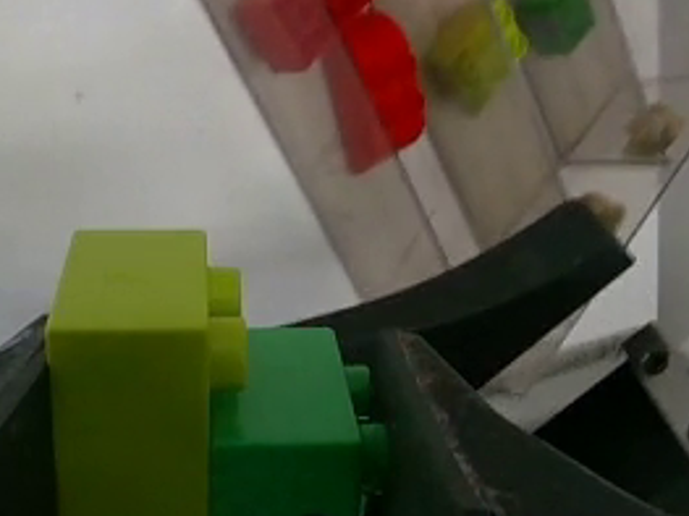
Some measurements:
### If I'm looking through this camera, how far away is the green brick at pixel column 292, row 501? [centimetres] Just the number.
13.0

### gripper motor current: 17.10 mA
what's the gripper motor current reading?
The gripper motor current reads 17.10 mA.

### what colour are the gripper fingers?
Black

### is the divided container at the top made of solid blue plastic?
No, the container is clear, not solid blue.

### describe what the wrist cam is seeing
A dark gripper has a yellow-green and a green toy brick between its fingers, with a clear divided container holding red, yellow and green pieces behind it on a white surface.

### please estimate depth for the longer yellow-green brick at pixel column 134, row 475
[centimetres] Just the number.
12.5

